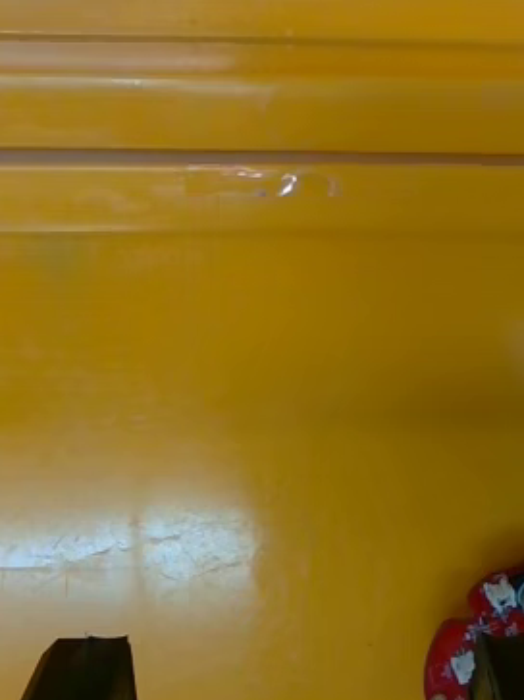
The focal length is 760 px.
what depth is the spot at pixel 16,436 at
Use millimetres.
252 mm.

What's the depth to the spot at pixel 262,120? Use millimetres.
That's 149 mm.

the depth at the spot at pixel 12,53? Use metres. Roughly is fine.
It's roughly 0.20 m from the lens.

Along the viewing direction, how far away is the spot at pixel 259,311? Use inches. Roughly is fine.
The camera is 9 in from the spot at pixel 259,311.

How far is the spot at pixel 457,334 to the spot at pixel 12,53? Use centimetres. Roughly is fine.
Roughly 15 cm in a straight line.

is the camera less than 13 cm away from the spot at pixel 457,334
No.

